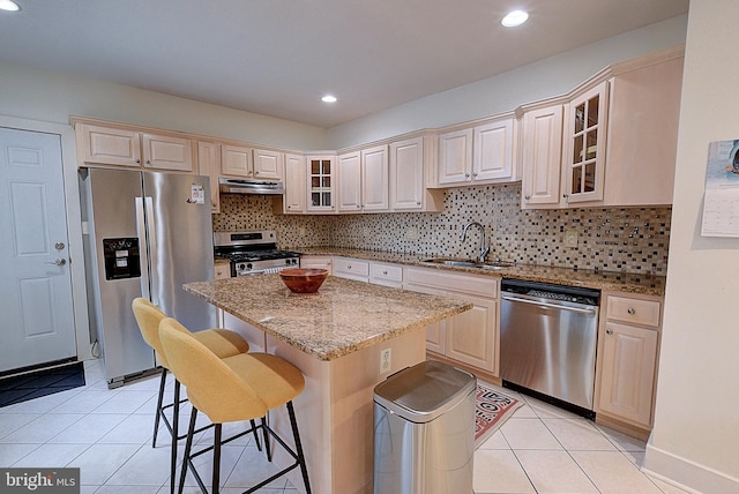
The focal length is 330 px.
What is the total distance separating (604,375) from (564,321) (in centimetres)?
37

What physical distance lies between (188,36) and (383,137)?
2.26 m

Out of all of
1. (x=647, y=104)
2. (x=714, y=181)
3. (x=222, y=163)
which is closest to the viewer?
(x=714, y=181)

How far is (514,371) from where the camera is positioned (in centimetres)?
248

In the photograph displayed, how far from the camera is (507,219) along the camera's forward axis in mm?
3006

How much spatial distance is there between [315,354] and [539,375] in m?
1.99

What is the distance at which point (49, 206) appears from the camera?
2.97 meters

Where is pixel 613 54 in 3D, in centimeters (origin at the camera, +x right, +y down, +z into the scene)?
(174, -137, 236)

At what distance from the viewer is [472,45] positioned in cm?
248

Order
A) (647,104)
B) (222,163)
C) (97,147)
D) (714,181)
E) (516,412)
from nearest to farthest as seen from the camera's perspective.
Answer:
(714,181)
(647,104)
(516,412)
(97,147)
(222,163)

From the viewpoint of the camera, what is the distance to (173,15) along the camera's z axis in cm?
208

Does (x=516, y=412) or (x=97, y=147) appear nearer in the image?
(x=516, y=412)

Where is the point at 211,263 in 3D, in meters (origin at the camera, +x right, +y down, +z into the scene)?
(-1.49, 0.16, 3.13)

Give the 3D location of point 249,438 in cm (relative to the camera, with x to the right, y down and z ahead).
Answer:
(-74, 118, 205)

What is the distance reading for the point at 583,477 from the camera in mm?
1722

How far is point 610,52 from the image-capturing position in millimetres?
2375

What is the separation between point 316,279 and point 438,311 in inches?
28.0

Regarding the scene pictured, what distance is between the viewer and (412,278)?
3139mm

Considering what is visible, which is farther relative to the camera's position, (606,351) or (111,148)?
(111,148)

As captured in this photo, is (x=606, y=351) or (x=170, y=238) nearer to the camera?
(x=606, y=351)

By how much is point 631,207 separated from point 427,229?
6.06 ft

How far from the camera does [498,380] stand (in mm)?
2648

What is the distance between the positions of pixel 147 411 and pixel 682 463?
10.5ft
